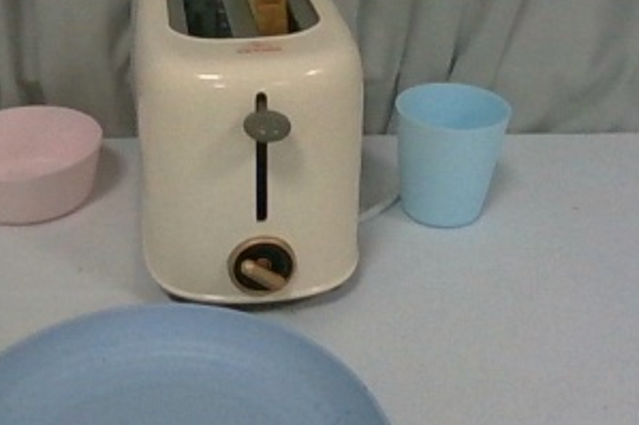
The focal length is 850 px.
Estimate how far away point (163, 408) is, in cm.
44.4
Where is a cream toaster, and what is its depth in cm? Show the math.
Location: (251, 120)
Edge pixels: (139, 136), (359, 126)
Size in the image = √((359 - 139)² + (136 - 126)²) = 220 px
True size ≈ 12.4 cm
Depth = focal length × true size / size in the image = 850 × 12.4 / 220 = 47.9 cm
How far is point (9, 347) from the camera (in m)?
0.454
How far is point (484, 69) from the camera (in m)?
0.663
